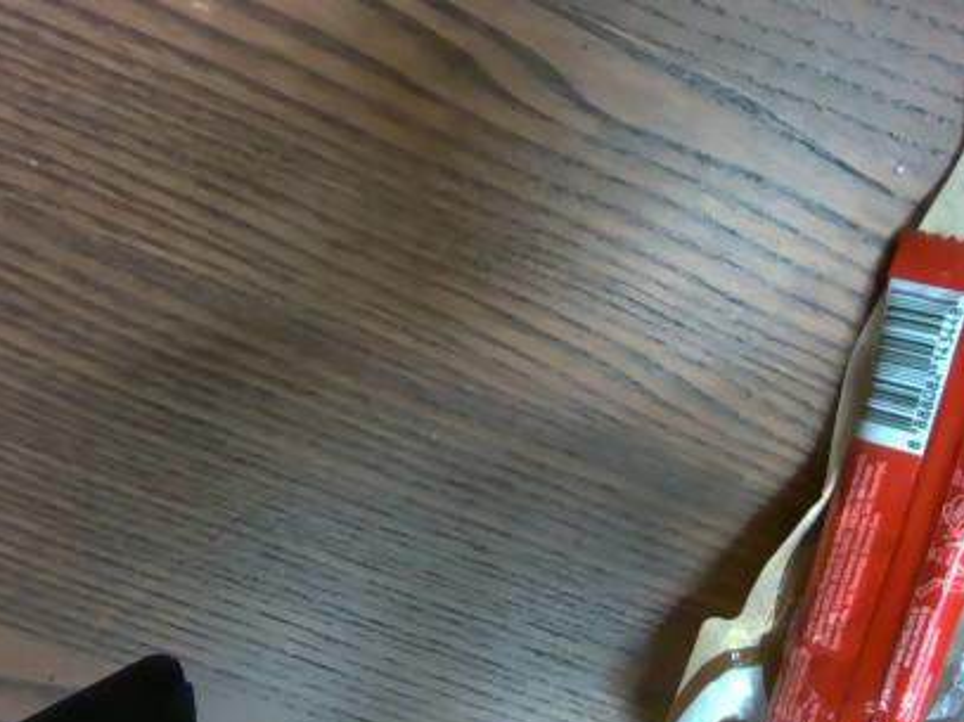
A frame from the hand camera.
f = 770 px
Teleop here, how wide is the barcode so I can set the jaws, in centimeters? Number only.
1.3
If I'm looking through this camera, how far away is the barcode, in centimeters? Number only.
14.9
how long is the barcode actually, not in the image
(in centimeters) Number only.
3.2
